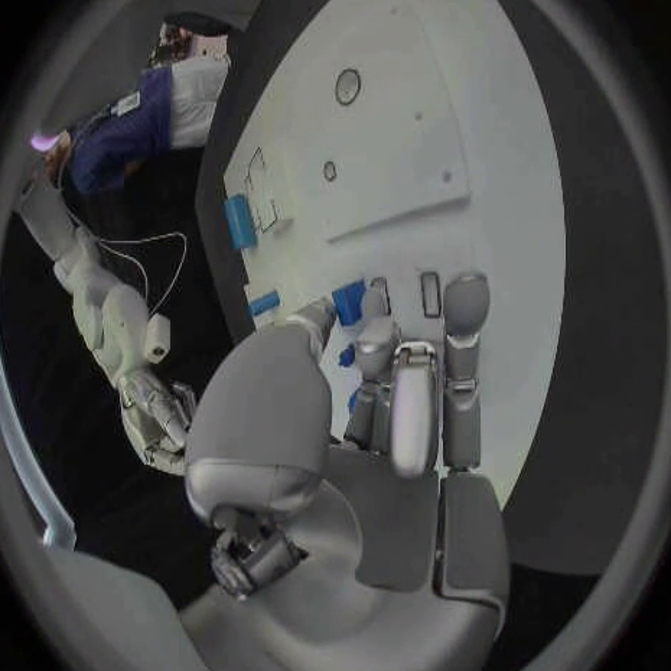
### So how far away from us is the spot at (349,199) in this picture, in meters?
0.127 m

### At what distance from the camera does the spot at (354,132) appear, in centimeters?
10.4 cm

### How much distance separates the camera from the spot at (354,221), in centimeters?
13.2 cm

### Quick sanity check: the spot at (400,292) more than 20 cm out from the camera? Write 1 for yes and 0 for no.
0

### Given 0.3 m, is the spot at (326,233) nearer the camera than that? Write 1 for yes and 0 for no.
1

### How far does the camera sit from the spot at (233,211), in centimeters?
22.1 cm

